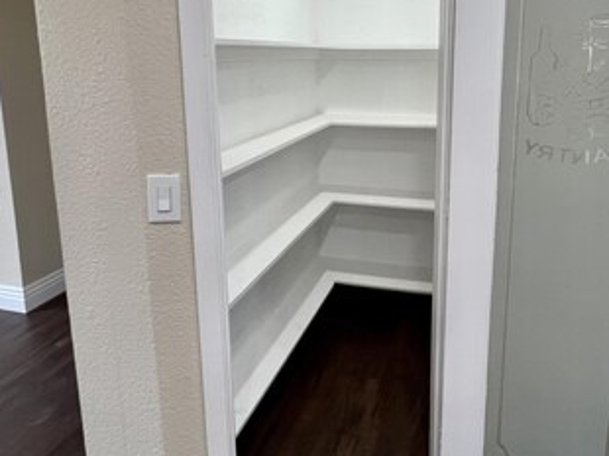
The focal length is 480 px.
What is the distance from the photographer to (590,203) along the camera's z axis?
48.2 inches

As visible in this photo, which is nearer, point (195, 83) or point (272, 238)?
point (195, 83)

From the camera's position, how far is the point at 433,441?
5.67ft

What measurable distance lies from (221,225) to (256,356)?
1059mm

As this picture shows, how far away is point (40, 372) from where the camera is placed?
267 centimetres

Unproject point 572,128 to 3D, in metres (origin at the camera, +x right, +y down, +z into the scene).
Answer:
(0.72, -0.27, 1.17)

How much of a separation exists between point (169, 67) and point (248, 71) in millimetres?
898

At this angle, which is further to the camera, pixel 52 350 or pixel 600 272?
pixel 52 350

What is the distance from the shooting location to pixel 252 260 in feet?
6.82

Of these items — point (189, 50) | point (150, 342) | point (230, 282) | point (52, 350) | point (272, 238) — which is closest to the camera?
point (189, 50)

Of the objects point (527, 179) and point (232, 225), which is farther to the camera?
point (232, 225)

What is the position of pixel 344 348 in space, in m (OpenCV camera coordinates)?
(0.24, 0.61, 2.69)

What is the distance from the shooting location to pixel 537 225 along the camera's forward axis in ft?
4.22

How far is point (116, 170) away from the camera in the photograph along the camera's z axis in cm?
132

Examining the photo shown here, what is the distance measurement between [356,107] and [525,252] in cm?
183

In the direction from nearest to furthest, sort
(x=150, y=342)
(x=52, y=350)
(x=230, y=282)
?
1. (x=150, y=342)
2. (x=230, y=282)
3. (x=52, y=350)

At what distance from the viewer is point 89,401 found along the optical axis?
64.4 inches

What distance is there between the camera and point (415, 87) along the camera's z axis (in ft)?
9.03

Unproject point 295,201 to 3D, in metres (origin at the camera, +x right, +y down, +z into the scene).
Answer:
(-0.03, -0.17, 2.68)

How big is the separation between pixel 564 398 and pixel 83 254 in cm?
145

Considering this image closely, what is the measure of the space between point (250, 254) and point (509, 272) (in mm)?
1128

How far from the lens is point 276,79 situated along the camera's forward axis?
2312mm

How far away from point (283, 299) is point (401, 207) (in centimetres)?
82
